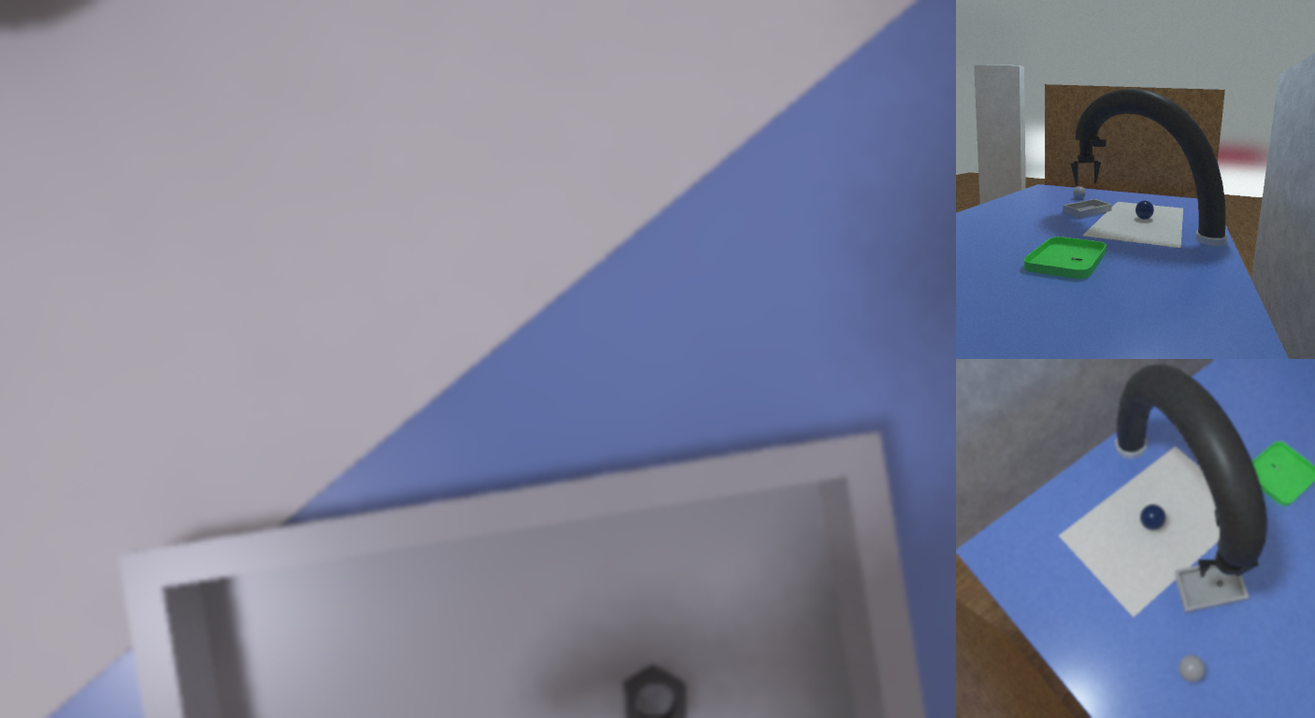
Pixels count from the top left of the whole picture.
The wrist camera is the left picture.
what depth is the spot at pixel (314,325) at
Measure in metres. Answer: The depth is 0.251 metres.
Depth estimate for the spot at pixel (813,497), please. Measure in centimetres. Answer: The depth is 23.8 centimetres.
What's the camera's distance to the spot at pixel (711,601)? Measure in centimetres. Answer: 23.7 centimetres or so.
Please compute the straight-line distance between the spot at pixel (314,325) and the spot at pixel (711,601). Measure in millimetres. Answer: Around 106 millimetres.
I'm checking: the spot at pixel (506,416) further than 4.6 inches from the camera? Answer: yes
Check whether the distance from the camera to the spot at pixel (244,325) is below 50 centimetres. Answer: yes
